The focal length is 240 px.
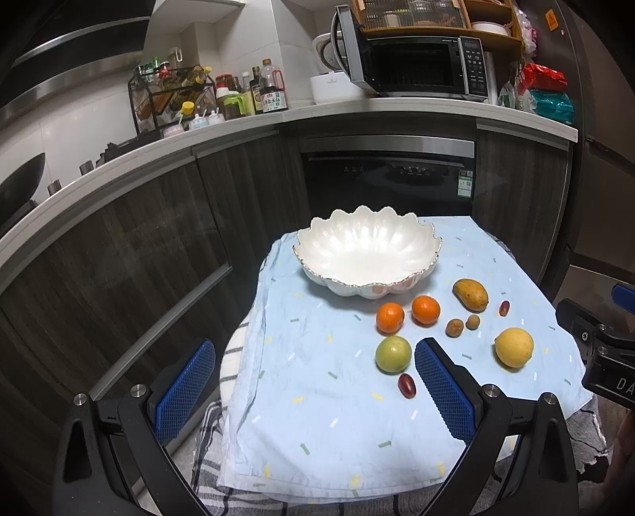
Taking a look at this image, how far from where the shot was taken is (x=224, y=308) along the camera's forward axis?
0.698 meters

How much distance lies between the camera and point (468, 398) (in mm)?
60

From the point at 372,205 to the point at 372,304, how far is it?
49.3 centimetres

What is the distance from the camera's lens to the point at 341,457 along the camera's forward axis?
20.6 cm

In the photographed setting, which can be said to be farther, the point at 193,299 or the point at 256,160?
the point at 256,160

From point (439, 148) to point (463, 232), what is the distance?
0.254m

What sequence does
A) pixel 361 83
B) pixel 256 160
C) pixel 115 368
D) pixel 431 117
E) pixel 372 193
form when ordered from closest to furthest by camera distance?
pixel 115 368 < pixel 361 83 < pixel 431 117 < pixel 256 160 < pixel 372 193

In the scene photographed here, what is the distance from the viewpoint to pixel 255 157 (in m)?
0.685

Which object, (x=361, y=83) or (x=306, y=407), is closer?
(x=306, y=407)

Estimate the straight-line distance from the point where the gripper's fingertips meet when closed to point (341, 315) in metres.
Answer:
0.265

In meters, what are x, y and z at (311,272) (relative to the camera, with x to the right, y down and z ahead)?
(-0.005, 0.004, 0.391)

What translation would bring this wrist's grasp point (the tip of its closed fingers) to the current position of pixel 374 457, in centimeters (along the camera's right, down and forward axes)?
(6.5, 16.7, 6.8)

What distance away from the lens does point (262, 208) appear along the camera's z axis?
76.7 cm

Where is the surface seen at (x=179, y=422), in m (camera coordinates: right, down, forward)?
(-0.048, 0.055, 0.065)

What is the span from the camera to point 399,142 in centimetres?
61.5

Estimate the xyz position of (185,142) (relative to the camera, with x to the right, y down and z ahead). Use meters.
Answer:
(-0.297, -0.294, 0.451)

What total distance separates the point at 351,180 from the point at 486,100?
0.602m

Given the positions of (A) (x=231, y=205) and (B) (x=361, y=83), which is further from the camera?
(A) (x=231, y=205)

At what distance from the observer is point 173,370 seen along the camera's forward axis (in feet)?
0.246

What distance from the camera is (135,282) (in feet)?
1.436

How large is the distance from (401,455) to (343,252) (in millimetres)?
408

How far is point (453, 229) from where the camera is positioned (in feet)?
1.795

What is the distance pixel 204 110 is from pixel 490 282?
3.542ft

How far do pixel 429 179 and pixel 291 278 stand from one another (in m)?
0.511

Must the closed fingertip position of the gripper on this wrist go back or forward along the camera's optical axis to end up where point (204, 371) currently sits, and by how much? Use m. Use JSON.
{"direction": "back", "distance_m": 0.041}

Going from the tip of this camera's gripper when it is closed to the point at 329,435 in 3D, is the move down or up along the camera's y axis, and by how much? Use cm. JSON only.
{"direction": "down", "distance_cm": 15.3}

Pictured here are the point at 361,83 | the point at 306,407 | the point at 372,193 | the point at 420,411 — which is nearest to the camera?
the point at 420,411
